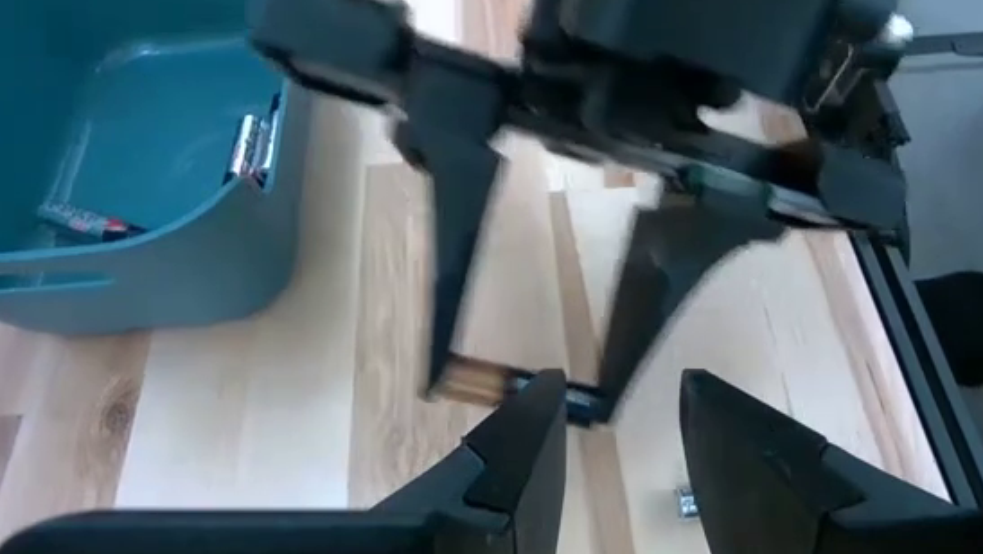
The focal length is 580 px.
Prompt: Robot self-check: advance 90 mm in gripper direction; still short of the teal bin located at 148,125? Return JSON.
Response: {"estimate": true}

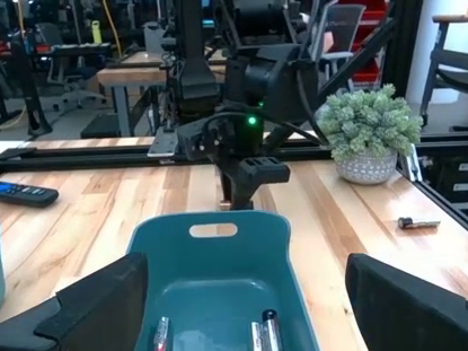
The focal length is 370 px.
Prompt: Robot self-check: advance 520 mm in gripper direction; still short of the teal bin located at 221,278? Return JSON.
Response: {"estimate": false}

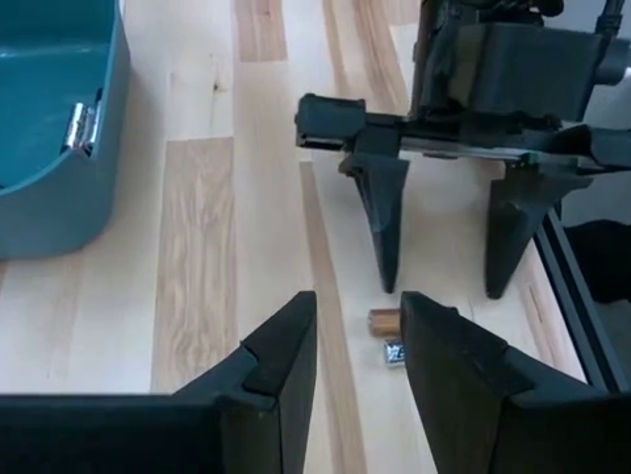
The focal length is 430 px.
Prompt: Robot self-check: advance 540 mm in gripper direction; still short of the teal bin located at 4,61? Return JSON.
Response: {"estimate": false}

